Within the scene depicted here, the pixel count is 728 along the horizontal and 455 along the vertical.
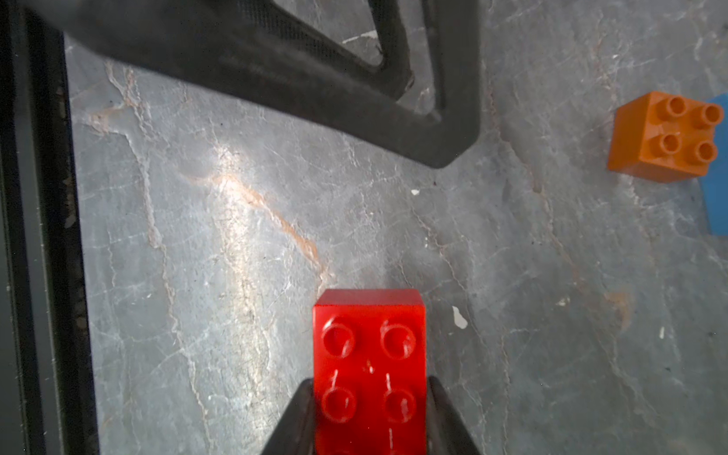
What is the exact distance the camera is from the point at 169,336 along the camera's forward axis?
5.94 inches

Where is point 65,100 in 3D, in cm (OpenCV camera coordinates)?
(-15.7, -6.2, 15.7)

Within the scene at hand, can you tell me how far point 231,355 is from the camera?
0.493ft

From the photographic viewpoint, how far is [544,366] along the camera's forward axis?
0.489 feet

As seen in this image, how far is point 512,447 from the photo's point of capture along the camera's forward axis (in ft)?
0.49

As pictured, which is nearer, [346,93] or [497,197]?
[346,93]

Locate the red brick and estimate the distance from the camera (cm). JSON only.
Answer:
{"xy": [370, 341], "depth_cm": 8.1}

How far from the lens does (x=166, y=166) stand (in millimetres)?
153

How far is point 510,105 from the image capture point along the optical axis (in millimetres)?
153

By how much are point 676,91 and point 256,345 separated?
25.2cm

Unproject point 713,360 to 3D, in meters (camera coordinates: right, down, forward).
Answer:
(0.179, 0.064, 0.148)

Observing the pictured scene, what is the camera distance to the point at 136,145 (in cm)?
15.4

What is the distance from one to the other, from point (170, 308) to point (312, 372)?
0.08 meters

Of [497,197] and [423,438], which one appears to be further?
[497,197]

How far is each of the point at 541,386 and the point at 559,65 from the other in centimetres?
15.6

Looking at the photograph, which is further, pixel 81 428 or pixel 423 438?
pixel 81 428

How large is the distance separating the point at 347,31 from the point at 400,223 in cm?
9.8

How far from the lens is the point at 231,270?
15.1 cm
